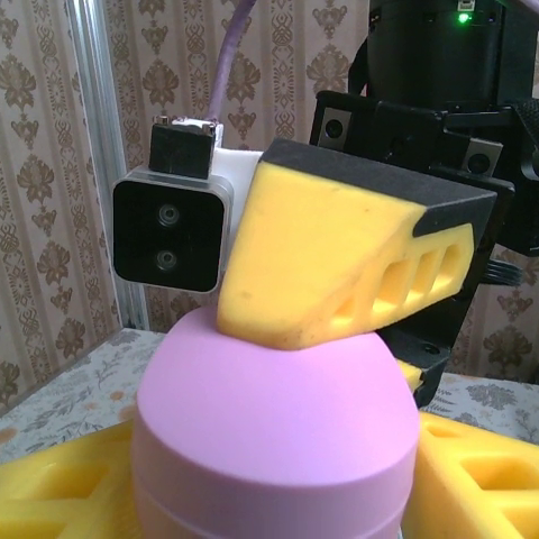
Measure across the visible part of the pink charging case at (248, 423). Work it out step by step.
Real size ~ 3.8 cm
Edges: (135, 423), (419, 423)
Apparent size = 419 - 135 = 284 px
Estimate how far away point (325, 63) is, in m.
0.628
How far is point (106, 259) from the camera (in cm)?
82.6
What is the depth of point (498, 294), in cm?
65.0
